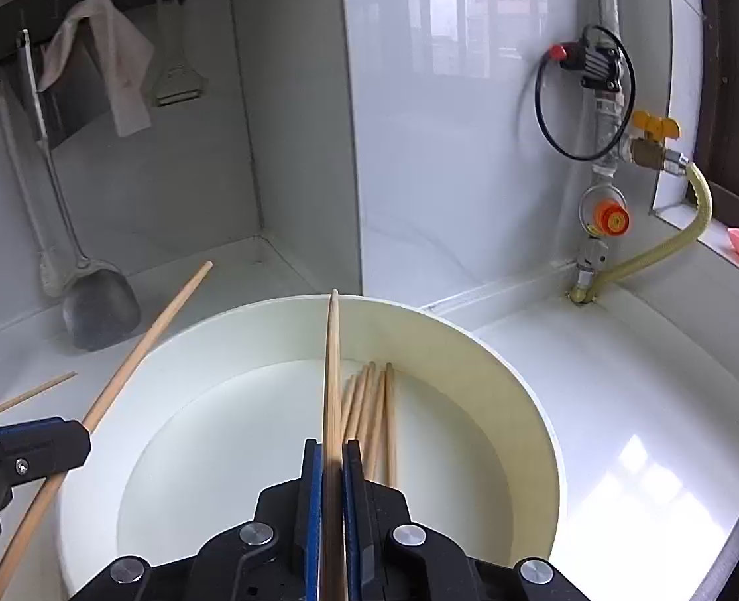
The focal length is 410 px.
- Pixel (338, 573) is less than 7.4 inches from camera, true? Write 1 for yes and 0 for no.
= 1
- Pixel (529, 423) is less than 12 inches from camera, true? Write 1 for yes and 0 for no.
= 1
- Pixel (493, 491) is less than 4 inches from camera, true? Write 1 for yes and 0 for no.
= 0
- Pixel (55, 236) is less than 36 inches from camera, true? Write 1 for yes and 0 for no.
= 1
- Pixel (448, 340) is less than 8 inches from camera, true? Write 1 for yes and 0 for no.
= 0
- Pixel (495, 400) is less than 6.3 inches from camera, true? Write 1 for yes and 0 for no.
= 0
